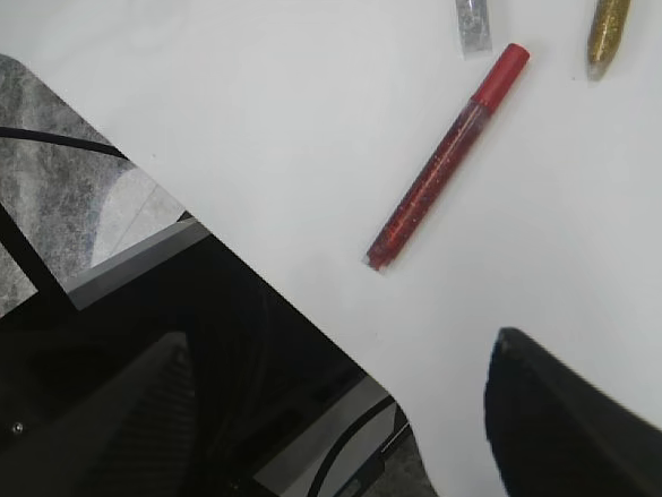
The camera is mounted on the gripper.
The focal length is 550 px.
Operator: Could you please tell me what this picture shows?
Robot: The picture shows a red glittery tube lying on a white surface, with parts of a silver and a gold tube near the top edge and dark gripper fingers at the bottom.
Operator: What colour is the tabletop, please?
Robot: The tabletop is white.
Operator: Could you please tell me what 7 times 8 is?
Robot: 7 times 8 is 56.
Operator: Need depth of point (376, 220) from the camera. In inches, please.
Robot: 11.8
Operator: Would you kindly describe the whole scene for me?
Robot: A white tabletop with a curved edge fills much of the view, and a capped red glittery tube lies on it, with parts of two more tubes at the top. Beyond the table's edge there are black and grey objects, dark cables and a mottled grey floor. Two blurry dark gripper fingers reach in from the bottom.
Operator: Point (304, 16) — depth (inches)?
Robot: 12.1
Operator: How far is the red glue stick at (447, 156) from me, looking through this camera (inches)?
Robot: 10.9
